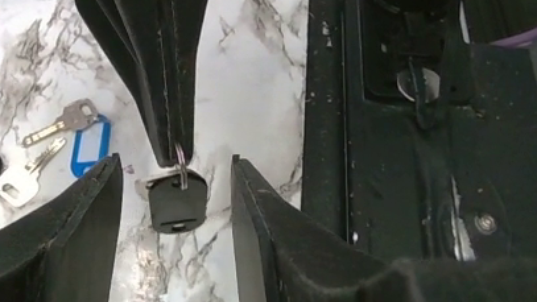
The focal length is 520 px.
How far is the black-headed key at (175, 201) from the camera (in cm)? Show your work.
Physical size ≈ 2.1 cm
Edges: (150, 206), (207, 196)
Size in pixels = √((207 - 150)² + (206 - 196)²) = 58 px
Distance = focal length × physical size / size in pixels = 520 × 2.1 / 58 = 18.8 cm
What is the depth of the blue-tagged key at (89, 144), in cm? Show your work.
Physical size ≈ 3.4 cm
Edges: (70, 161), (111, 127)
Size in pixels = √((111 - 70)² + (161 - 127)²) = 53 px
Distance = focal length × physical size / size in pixels = 520 × 3.4 / 53 = 33.4 cm
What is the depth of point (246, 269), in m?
0.109
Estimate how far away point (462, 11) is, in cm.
39.2
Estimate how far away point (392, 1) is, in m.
0.372
